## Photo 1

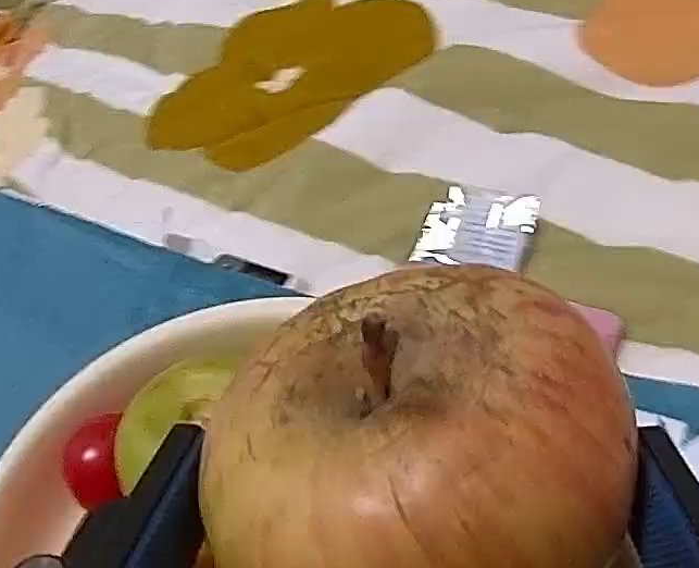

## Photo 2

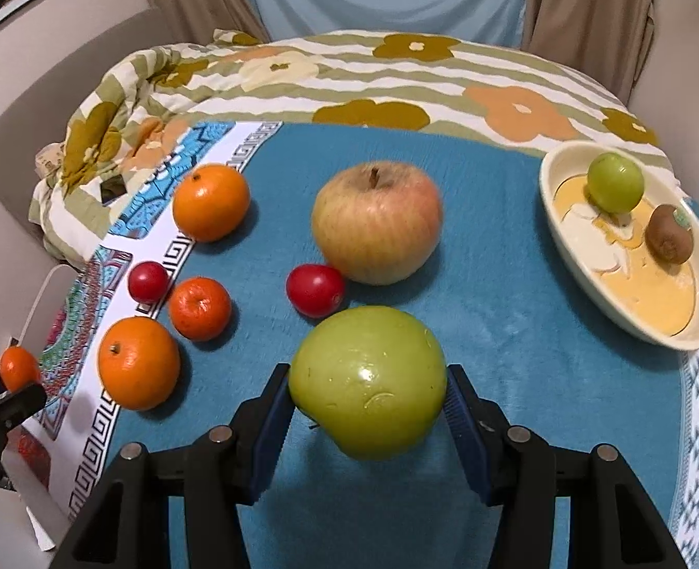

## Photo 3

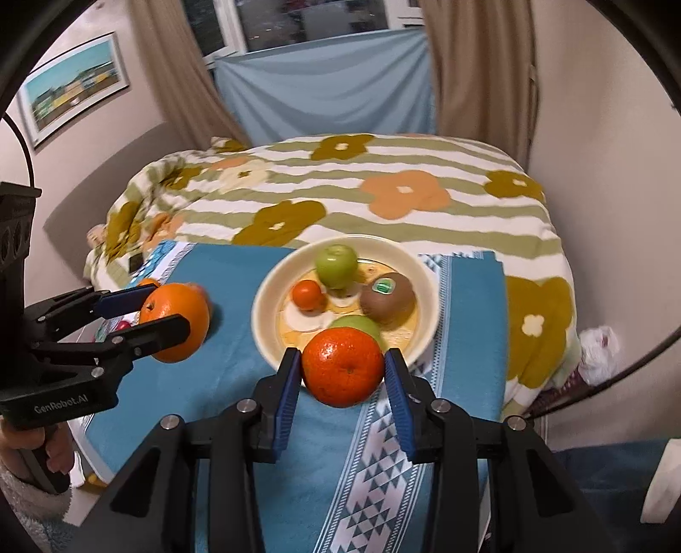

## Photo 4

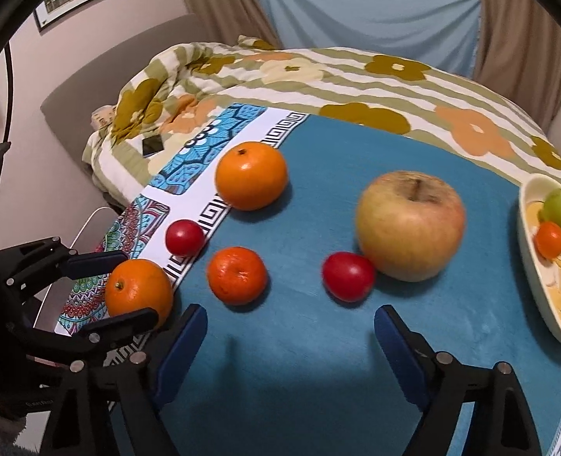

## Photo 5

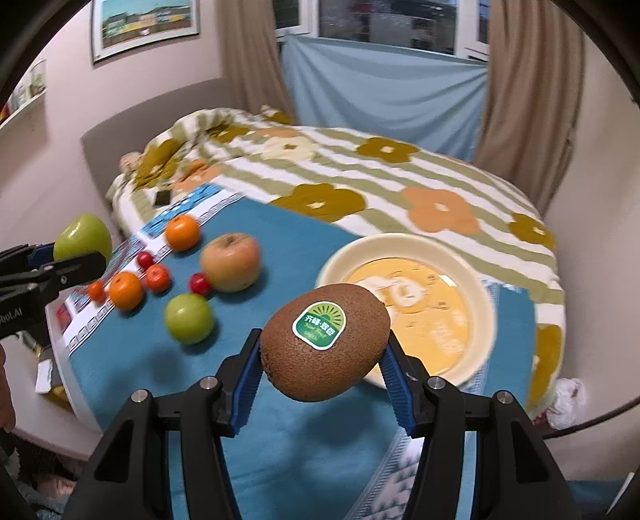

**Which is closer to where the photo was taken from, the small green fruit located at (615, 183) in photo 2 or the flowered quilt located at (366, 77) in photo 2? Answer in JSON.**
{"estimate": "small green fruit"}

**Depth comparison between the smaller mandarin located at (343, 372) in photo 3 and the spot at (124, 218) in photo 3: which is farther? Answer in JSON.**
{"estimate": "spot at (124, 218) in photo 3"}

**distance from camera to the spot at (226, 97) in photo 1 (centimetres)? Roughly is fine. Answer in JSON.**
{"estimate_cm": 64}

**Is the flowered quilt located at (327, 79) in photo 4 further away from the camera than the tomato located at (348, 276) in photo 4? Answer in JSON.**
{"estimate": true}

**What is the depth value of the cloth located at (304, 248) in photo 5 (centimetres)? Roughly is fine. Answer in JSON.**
{"estimate_cm": 34}

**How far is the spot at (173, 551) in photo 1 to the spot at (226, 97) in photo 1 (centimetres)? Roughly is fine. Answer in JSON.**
{"estimate_cm": 60}

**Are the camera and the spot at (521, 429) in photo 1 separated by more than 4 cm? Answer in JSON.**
{"estimate": true}

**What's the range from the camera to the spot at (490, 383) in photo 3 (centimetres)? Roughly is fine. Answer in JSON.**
{"estimate_cm": 21}

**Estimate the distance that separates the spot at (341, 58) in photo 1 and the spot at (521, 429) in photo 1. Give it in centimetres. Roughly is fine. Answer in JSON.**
{"estimate_cm": 56}

